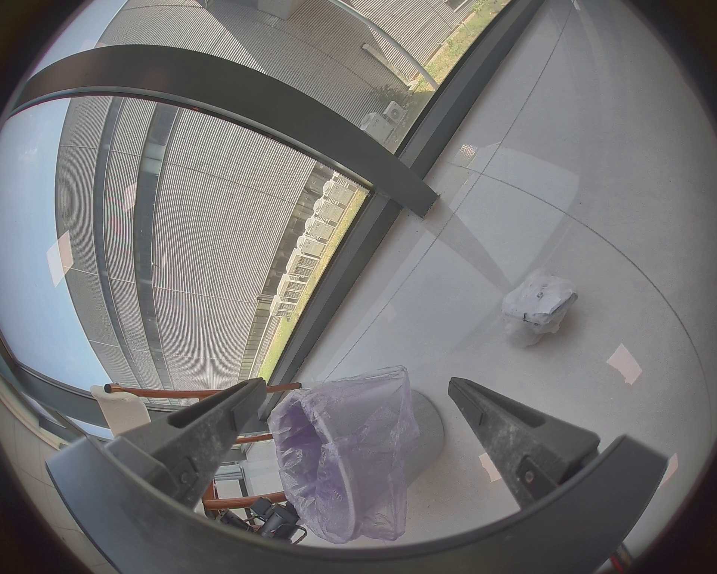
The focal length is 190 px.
Is the surface at 356,336 in excess of 0.3 meters from the lens? Write 1 for yes and 0 for no. Answer: 1
Estimate the camera's range to the surface at 274,312. Answer: Looking through the camera, the surface at 274,312 is about 0.647 meters away.
which one is more distant the surface at 452,151 or the surface at 337,461 Answer: Comparing the surface at 337,461 and the surface at 452,151, the more distant object is the surface at 452,151.
Next: the surface at 279,253 or the surface at 520,368, which is closer to the camera? Answer: Comparing how far the surface at 279,253 and the surface at 520,368 are from the camera, the nearer is the surface at 520,368.
